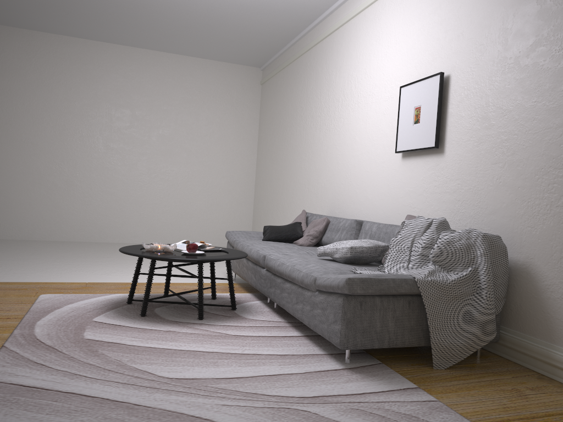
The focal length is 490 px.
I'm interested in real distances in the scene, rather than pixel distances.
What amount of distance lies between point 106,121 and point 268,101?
264 cm

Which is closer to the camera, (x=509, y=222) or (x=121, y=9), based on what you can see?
(x=509, y=222)

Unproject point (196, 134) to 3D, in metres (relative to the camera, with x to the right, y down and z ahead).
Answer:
(-1.79, -1.32, 8.37)

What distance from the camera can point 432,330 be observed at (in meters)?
2.67

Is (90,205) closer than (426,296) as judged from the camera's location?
No

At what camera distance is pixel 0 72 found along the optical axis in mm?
7316

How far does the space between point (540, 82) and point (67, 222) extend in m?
7.11

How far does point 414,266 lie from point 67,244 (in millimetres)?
6001

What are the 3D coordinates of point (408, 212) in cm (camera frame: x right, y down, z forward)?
(90, 1, 409)

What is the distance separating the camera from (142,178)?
8.09 metres

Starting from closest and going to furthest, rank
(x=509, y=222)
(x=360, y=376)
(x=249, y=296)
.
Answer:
1. (x=360, y=376)
2. (x=509, y=222)
3. (x=249, y=296)

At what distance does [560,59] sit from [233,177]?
6460 millimetres

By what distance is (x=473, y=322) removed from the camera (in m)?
2.71

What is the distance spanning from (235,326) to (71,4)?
17.1 ft

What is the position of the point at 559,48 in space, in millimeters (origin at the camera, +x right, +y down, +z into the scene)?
(1463, -924, 2751)

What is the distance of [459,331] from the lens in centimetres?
271

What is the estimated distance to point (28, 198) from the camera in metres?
7.52

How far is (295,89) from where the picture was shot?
6976 mm

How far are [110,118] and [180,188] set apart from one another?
5.17 ft

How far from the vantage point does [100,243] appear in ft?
25.3

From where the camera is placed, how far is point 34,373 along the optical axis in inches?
86.9

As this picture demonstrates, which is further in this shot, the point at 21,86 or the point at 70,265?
the point at 21,86

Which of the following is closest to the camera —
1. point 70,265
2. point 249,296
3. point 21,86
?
point 249,296
